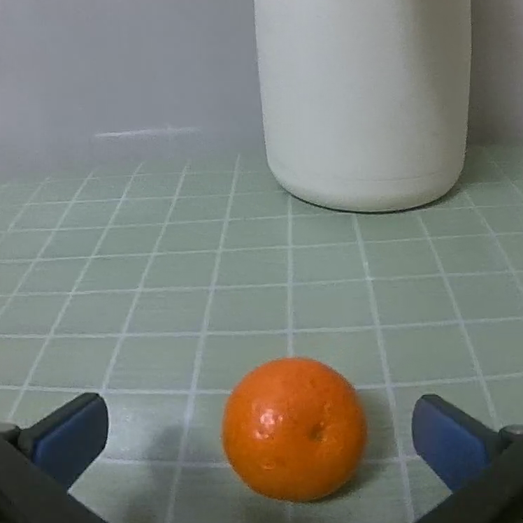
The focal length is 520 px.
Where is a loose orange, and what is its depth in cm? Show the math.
Position in the image: (294, 430)
Opposite edges: (222, 419), (367, 439)
Apparent span = sqrt((367 - 222)^2 + (439 - 419)^2) = 146 px
Real span ≈ 4.2 cm
Distance = focal length * real span / apparent span = 520 * 4.2 / 146 = 15.0 cm
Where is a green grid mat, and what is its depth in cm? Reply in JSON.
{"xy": [520, 306], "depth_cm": 21.9}
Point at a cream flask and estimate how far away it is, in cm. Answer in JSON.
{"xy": [363, 33], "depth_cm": 23.6}
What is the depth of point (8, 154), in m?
0.428
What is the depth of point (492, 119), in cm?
38.3
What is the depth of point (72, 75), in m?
0.387
